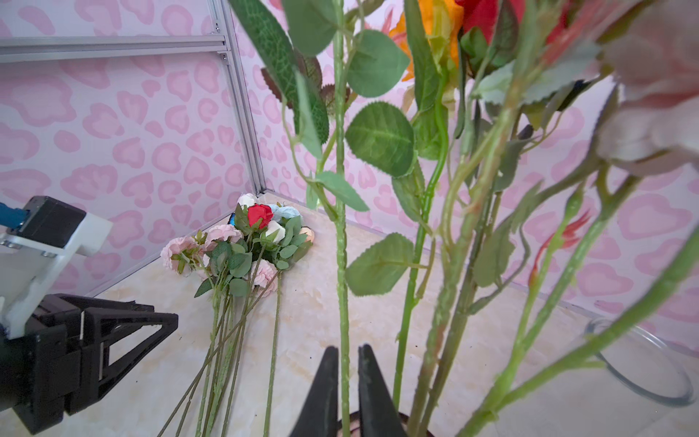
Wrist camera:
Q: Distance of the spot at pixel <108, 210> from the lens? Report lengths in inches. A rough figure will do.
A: 21 inches
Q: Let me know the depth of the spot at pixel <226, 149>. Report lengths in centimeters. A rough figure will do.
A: 73 centimeters
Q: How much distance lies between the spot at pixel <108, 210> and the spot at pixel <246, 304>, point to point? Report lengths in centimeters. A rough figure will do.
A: 40 centimeters
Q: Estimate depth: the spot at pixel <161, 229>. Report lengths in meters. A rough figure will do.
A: 0.65 meters
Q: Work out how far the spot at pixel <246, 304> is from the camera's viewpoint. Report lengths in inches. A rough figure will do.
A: 18 inches
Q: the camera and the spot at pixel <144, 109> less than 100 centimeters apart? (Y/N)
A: Y
